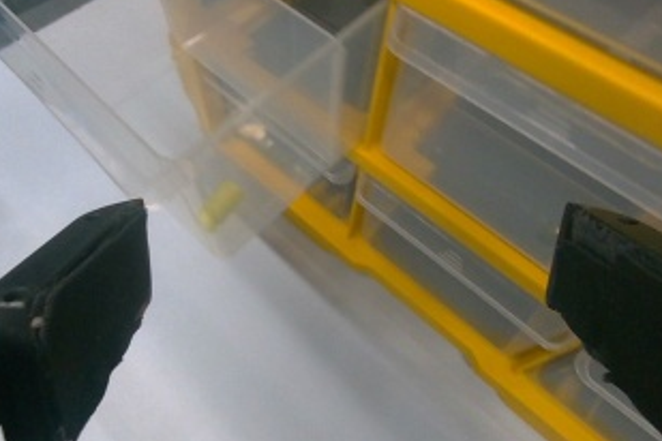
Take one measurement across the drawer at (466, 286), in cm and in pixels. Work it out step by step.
Real size ≈ 11.2 cm
Edge pixels: (366, 213), (553, 349)
Apparent size = √((553 − 366)² + (349 − 213)²) = 231 px
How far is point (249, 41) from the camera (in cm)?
19.6
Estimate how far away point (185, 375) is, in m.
0.283
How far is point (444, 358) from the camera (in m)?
0.286
